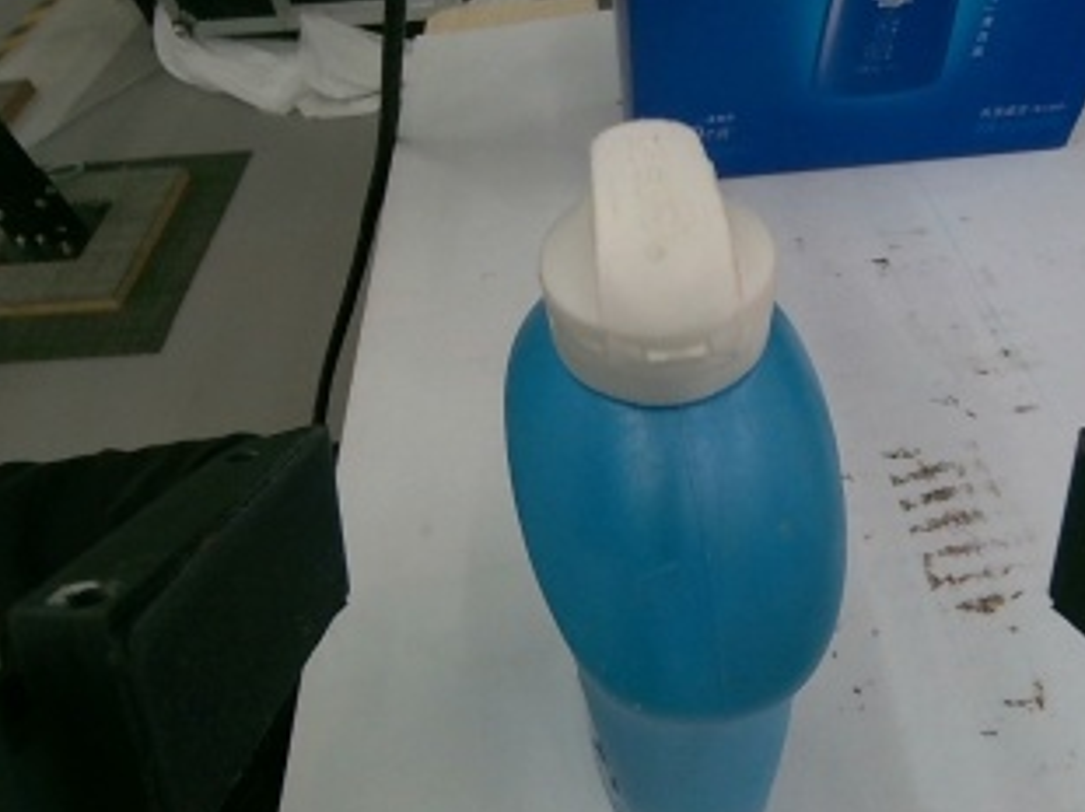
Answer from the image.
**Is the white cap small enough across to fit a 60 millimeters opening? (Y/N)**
Y.

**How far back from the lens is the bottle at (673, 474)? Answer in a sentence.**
The distance between the lens and the bottle at (673, 474) is 103 millimeters.

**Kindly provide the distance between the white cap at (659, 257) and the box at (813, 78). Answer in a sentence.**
The white cap at (659, 257) and the box at (813, 78) are 336 millimeters apart.

